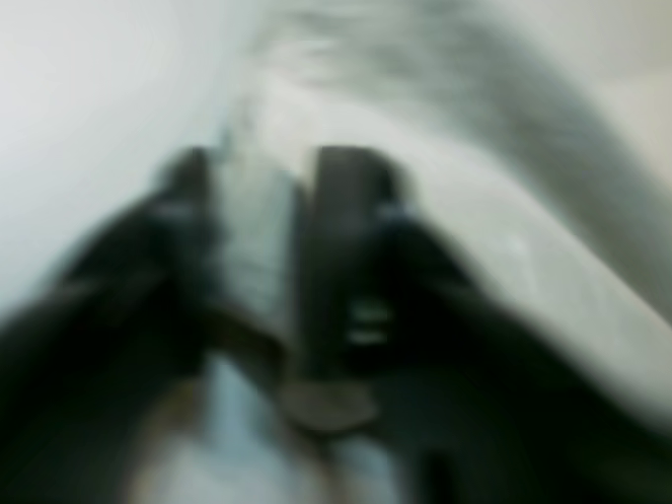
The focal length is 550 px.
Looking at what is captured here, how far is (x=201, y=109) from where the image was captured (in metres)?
0.135

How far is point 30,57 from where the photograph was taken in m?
0.117

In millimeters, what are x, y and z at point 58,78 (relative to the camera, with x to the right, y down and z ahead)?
(-65, -40, 119)

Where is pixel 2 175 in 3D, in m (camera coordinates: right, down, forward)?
(-0.071, -0.016, 0.109)

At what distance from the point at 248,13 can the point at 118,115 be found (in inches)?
1.89

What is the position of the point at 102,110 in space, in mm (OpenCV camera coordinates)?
(-55, -33, 123)

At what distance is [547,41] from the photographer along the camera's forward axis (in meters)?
0.213

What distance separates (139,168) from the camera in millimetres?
124

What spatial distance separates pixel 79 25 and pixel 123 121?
2.6cm

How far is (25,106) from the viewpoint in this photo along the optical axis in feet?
0.374

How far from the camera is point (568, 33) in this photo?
220 mm

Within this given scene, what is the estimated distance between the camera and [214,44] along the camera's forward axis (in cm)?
14.0

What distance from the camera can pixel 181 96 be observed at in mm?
133

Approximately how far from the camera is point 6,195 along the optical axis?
0.109 m
